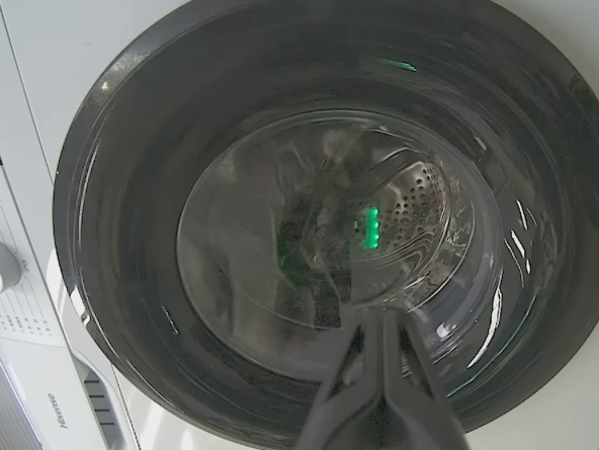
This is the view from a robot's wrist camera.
So how far away from us is point (428,204) in this picture in inches?
18.7 in.
Checking: how far is point (153,248) from my camera right now in inches?
17.3 in.
How far into the scene is point (365,146), counting from the camera in inches?
17.9 in.
Let me know the depth of point (437,215). (Unit: inches)
18.8 in.
